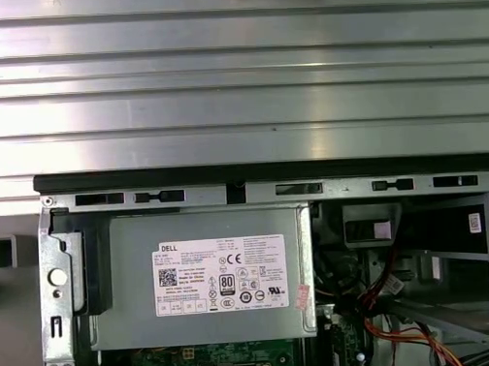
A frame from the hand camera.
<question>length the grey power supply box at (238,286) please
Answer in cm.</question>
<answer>About 11.6 cm.</answer>
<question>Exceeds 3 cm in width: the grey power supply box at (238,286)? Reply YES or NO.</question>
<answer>YES.</answer>
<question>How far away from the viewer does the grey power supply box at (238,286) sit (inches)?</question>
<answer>About 8.8 in.</answer>
